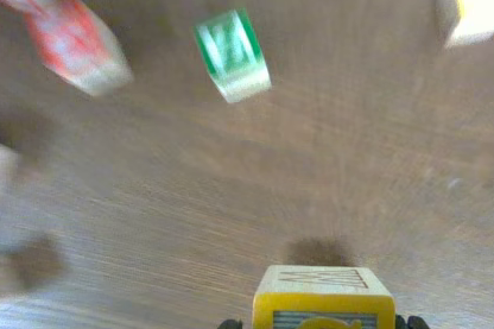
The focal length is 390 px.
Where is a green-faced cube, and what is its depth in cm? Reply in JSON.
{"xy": [227, 42], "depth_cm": 19.3}
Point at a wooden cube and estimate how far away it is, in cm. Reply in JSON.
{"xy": [475, 10], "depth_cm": 20.0}
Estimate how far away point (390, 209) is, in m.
0.221
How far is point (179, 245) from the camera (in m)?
0.224
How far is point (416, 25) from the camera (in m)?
0.223
